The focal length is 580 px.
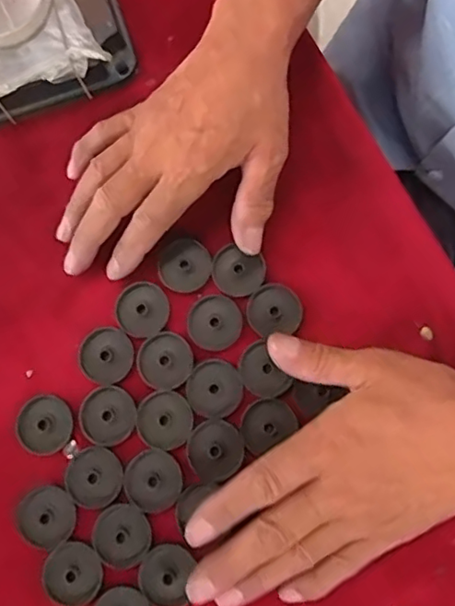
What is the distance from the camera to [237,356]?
360mm

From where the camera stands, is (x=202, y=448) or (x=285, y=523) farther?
(x=202, y=448)

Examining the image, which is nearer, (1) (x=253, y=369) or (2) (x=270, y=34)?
(2) (x=270, y=34)

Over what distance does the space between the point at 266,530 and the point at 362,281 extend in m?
0.15

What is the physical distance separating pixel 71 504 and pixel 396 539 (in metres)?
0.18

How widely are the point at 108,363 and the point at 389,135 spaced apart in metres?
0.29

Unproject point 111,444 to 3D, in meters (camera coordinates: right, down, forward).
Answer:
(-0.068, 0.081, 0.361)

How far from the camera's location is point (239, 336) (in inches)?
14.20

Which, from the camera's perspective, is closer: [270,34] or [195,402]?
[270,34]

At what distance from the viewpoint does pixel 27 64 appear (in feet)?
1.12

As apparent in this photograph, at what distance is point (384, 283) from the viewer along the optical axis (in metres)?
0.37

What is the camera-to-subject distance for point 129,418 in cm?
36.1

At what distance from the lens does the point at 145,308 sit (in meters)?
0.36

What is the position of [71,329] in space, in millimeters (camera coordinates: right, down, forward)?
(-97, 14, 365)

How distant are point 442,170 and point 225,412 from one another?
0.755ft

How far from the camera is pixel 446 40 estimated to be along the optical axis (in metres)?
0.32

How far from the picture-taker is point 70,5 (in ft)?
1.13

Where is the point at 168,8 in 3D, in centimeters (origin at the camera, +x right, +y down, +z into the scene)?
(-4.2, -20.7, 37.8)

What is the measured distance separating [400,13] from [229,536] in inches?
16.10

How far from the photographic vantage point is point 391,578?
0.36m

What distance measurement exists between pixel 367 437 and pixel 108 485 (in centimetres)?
15.3
